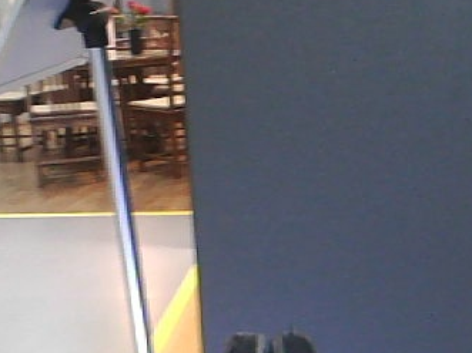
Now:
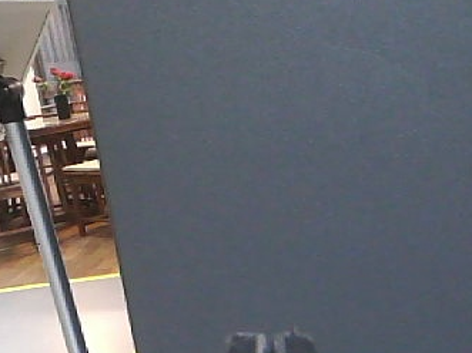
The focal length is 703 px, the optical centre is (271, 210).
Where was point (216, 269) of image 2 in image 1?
[287, 213]
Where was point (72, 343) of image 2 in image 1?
[128, 274]
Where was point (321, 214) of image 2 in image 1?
[402, 169]
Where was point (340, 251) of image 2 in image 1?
[415, 209]
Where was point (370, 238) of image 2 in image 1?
[448, 200]
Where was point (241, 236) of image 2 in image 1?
[317, 183]
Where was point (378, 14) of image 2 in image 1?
out of view
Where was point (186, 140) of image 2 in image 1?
[273, 78]
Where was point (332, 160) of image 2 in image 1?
[421, 115]
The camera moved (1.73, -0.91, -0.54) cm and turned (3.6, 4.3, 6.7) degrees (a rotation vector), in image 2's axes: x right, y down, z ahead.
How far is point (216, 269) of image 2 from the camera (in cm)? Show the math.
Same point in image 1: (287, 213)
Lens distortion: small
Without the rotation = (287, 213) rotated by (-3.6, -4.3, -6.7) degrees = (237, 258)
Shift in x = 237 - 216 = 21 px
Pixels from centre = 237 - 271 = -34 px
Depth = (focal length × move right - pixels from centre × move ahead) / shift = (703 × 1.73 - (-34) × (-0.54)) / 21 = (1216.19 - 18.36) / 21 = 1197.83 / 21 = 57.0 cm
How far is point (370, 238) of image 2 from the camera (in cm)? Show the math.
Same point in image 1: (448, 200)
Lens distortion: small
Without the rotation = (448, 200) rotated by (-3.6, -4.3, -6.7) degrees = (393, 227)
Shift in x = 393 - 370 = 23 px
Pixels from centre = 393 - 271 = 122 px
Depth = (focal length × move right - pixels from centre × move ahead) / shift = (703 × 1.73 - 122 × (-0.54)) / 23 = (1216.19 - (-65.88)) / 23 = 1282.07 / 23 = 55.7 cm
